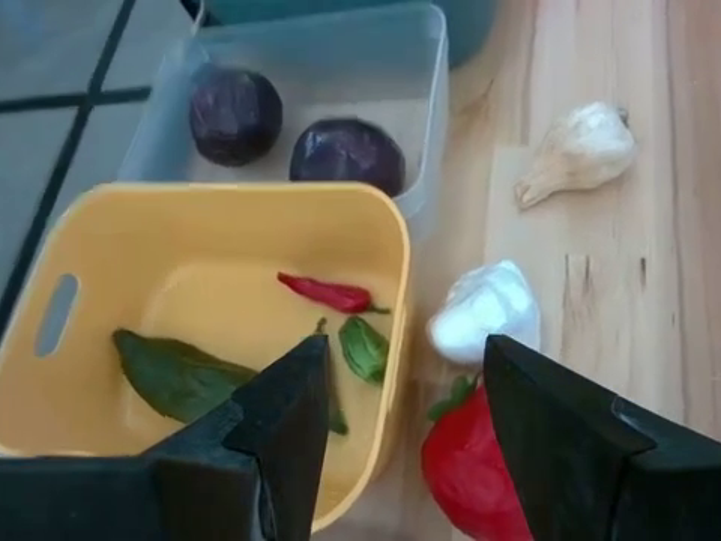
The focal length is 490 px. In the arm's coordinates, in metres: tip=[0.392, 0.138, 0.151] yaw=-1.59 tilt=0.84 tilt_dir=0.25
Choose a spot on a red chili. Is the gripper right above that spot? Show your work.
Red chili: pixel (346, 298)
Where the gripper would land: (459, 425)
Gap right in the picture ≈ -0.062 m
Gap up in the picture ≈ 0.080 m
Picture right, in the arm's axes = (cos(yaw), sin(yaw)) = (cos(-1.59), sin(-1.59)) = (-0.019, -1.000)
Picture up, in the arm's axes = (-sin(yaw), cos(yaw)) = (1.000, -0.019)
Move = gap right · picture right + gap up · picture up = -0.062 · (-0.019, -1.000) + 0.080 · (1.000, -0.019) = (0.081, 0.060) m
New position = tip + move = (0.392, 0.138) + (0.081, 0.060) = (0.473, 0.198) m
Length of the move = √(0.081² + 0.060²) = 0.101 m
Lined up (within 0.02 m)? 0.101 ≥ 0.02, so no
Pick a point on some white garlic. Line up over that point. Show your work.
White garlic: pixel (586, 152)
Where the gripper would land: (459, 425)
Gap right in the picture ≈ 0.074 m
Gap up in the picture ≈ 0.133 m
Picture right, in the arm's axes = (cos(yaw), sin(yaw)) = (cos(-1.59), sin(-1.59)) = (-0.019, -1.000)
Picture up, in the arm's axes = (-sin(yaw), cos(yaw)) = (1.000, -0.019)
Move = gap right · picture right + gap up · picture up = 0.074 · (-0.019, -1.000) + 0.133 · (1.000, -0.019) = (0.132, -0.077) m
New position = tip + move = (0.392, 0.138) + (0.132, -0.077) = (0.524, 0.061) m
Length of the move = √(0.132² + (-0.077)²) = 0.153 m
Lined up already (within 0.02 m)? 0.153 ≥ 0.02, so no
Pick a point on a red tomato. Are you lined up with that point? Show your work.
Red tomato: pixel (463, 460)
Where the gripper would land: (459, 425)
Gap right in the picture ≈ 0.001 m
Gap up in the picture ≈ -0.013 m
Picture right, in the arm's axes = (cos(yaw), sin(yaw)) = (cos(-1.59), sin(-1.59)) = (-0.019, -1.000)
Picture up, in the arm's axes = (-sin(yaw), cos(yaw)) = (1.000, -0.019)
Move = gap right · picture right + gap up · picture up = 0.001 · (-0.019, -1.000) + (-0.013) · (1.000, -0.019) = (-0.013, -0.001) m
New position = tip + move = (0.392, 0.138) + (-0.013, -0.001) = (0.379, 0.137) m
Length of the move = √((-0.013)² + (-0.001)²) = 0.013 m
Lined up (within 0.02 m)? 0.013 < 0.02, so yes
